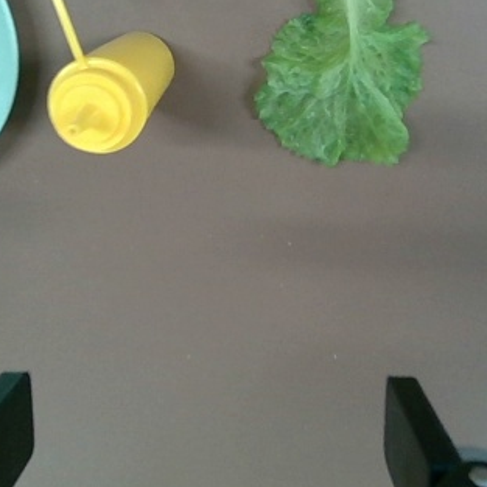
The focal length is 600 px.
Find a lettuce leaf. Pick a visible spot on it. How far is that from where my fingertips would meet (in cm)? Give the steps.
Where the fingertips would meet: at (214, 389), depth ≈ 16.4 cm
Lettuce leaf: at (341, 67), depth ≈ 40.3 cm
Forward = object depth - fingertip depth = 40.3 - 16.4 = 23.9 cm
Right of the fingertips ≈ 6.9 cm
Down from the fingertips ≈ -12.9 cm
Distance = √(forward² + right² + down²) = √(23.9² + 6.9² + (-12.9)²) = 28.0 cm
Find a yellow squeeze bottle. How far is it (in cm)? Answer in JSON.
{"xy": [103, 97], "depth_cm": 27.7}
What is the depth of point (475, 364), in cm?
50.1
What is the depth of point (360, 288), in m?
0.477
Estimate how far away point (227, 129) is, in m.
0.436
